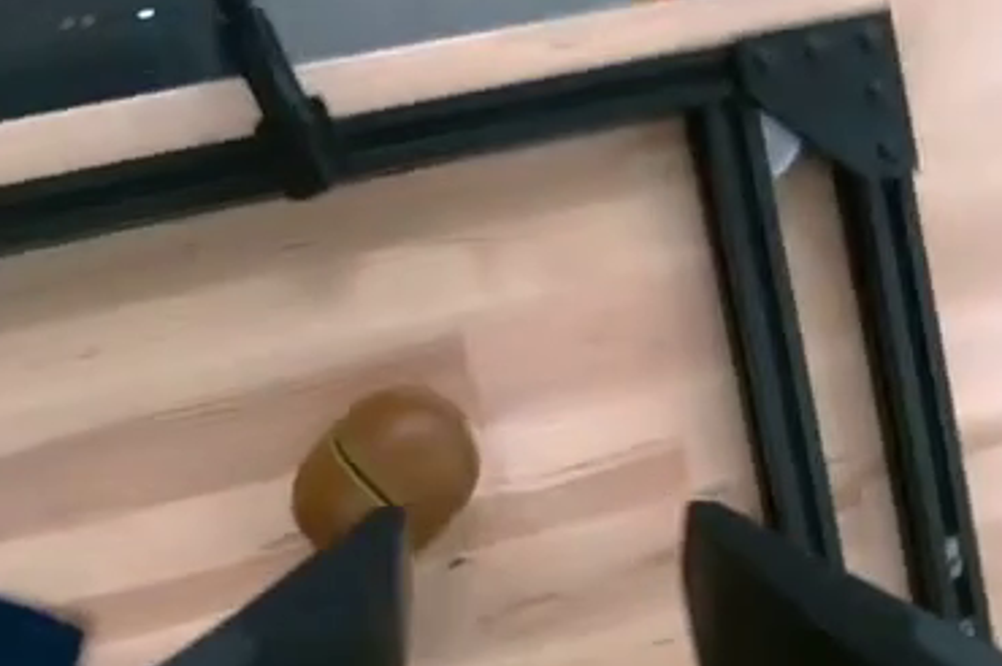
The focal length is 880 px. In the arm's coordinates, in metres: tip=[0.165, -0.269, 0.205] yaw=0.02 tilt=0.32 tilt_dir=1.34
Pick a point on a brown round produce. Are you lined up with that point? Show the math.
Brown round produce: pixel (385, 467)
Spot straight below the gripper: (460, 419)
Offset right in the image ≈ -0.024 m
Offset up in the image ≈ -0.015 m
Image right, in the arm's axes = (cos(yaw), sin(yaw)) = (cos(0.02), sin(0.02)) = (1.000, 0.020)
Image up, in the arm's axes = (-sin(yaw), cos(yaw)) = (-0.020, 1.000)
Move = offset right × image right + offset up × image up = -0.024 × (1.000, 0.020) + (-0.015) × (-0.020, 1.000) = (-0.024, -0.015) m
Target = tip + move = (0.165, -0.269) + (-0.024, -0.015) = (0.141, -0.284) m
Distance to move = √((-0.024)² + (-0.015)²) = 0.028 m
Lined up (within 0.02 m)? 0.028 ≥ 0.02, so no
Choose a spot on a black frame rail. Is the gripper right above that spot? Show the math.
Black frame rail: pixel (781, 307)
Spot straight below the gripper: (460, 419)
Offset right in the image ≈ 0.123 m
Offset up in the image ≈ 0.040 m
Image right, in the arm's axes = (cos(yaw), sin(yaw)) = (cos(0.02), sin(0.02)) = (1.000, 0.020)
Image up, in the arm's axes = (-sin(yaw), cos(yaw)) = (-0.020, 1.000)
Move = offset right × image right + offset up × image up = 0.123 × (1.000, 0.020) + 0.040 × (-0.020, 1.000) = (0.122, 0.042) m
Target = tip + move = (0.165, -0.269) + (0.122, 0.042) = (0.287, -0.227) m
Distance to move = √(0.122² + 0.042²) = 0.129 m
Lined up (within 0.02 m)? 0.129 ≥ 0.02, so no
